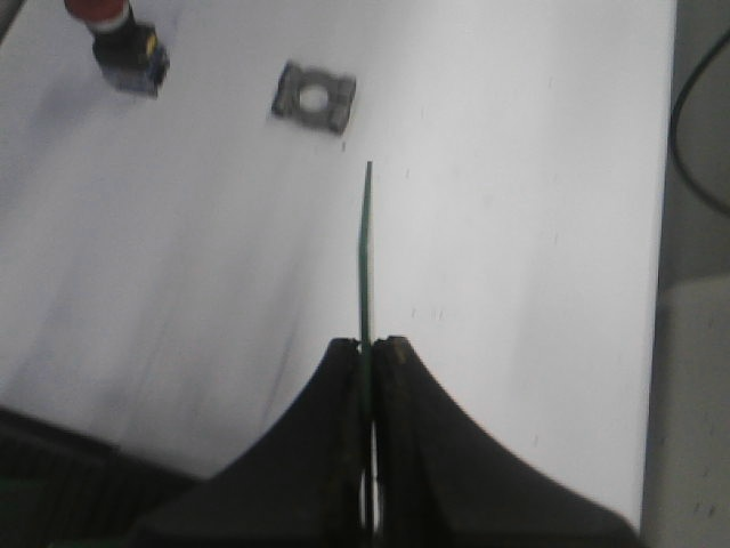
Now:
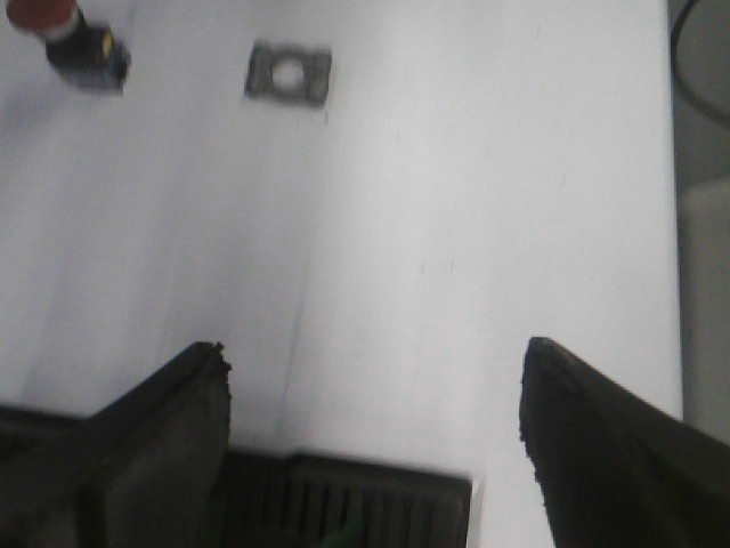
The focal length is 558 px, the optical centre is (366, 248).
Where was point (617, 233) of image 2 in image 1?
[599, 300]
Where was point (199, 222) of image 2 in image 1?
[208, 237]
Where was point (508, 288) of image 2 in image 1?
[491, 338]
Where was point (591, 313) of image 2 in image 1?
[567, 372]
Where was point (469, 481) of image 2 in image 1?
hidden
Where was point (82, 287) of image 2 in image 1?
[88, 283]
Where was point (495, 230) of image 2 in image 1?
[485, 282]
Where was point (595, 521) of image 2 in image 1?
on the gripper
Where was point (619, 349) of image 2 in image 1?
[591, 411]
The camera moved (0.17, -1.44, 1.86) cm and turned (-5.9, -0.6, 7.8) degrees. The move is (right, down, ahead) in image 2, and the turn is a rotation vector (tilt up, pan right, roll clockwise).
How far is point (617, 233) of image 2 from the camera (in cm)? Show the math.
Same point in image 1: (599, 300)
Lens distortion: small
Without the rotation = (599, 300) rotated by (5.9, 0.6, -7.8) degrees = (607, 210)
Disparity in y = 210 - 233 = -23 px
Pixels from centre = 210 - 248 = -38 px
Depth = (focal length · move down - pixels from centre · move ahead) / disparity = (558 · (-1.44) - (-38) · 1.86) / (-23) = (-803.52 - (-70.68)) / (-23) = -732.84 / (-23) = 31.9 cm
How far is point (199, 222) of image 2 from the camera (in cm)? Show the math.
Same point in image 1: (208, 237)
Lens distortion: small
Without the rotation = (208, 237) rotated by (5.9, 0.6, -7.8) degrees = (210, 201)
Disparity in y = 201 - 222 = -21 px
Pixels from centre = 201 - 248 = -47 px
Depth = (focal length · move down - pixels from centre · move ahead) / disparity = (558 · (-1.44) - (-47) · 1.86) / (-21) = (-803.52 - (-87.42)) / (-21) = -716.1 / (-21) = 34.1 cm
